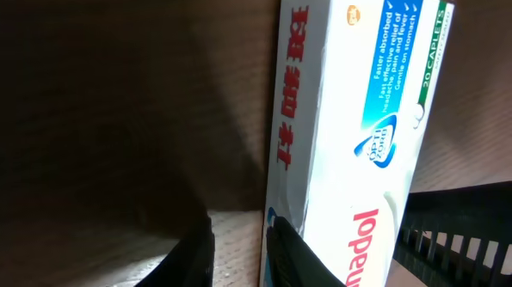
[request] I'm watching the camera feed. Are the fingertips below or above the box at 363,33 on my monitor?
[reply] below
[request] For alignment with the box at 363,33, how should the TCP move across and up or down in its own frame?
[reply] 3.4 cm to the right; 6.4 cm up
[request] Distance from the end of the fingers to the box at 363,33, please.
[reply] 7.2 cm
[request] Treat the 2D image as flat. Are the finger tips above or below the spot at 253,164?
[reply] below
